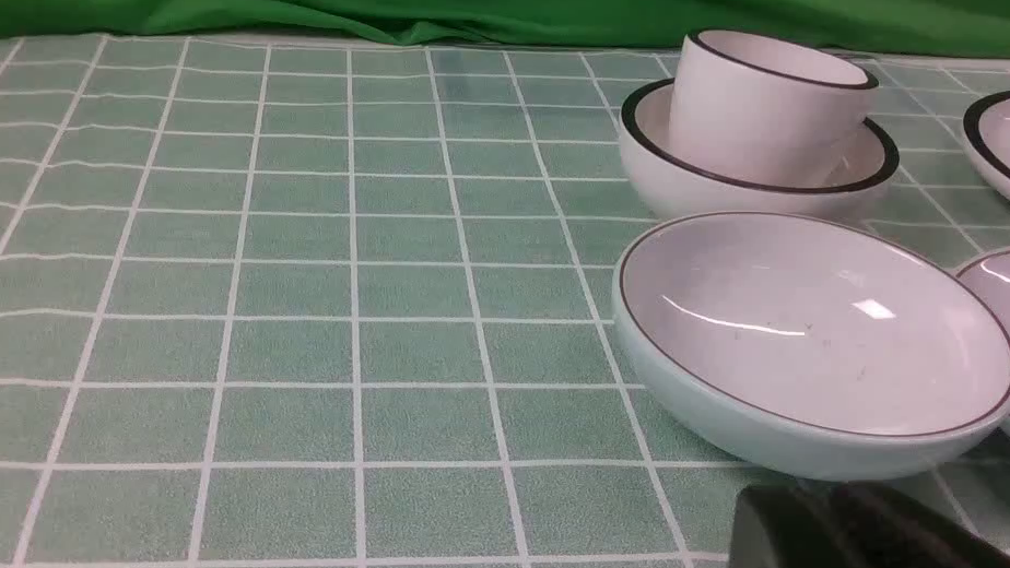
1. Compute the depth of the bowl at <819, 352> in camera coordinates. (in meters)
0.371 m.
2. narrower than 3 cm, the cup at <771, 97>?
No.
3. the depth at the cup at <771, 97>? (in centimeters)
37.7 cm.
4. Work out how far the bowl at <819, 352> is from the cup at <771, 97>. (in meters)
0.098 m.
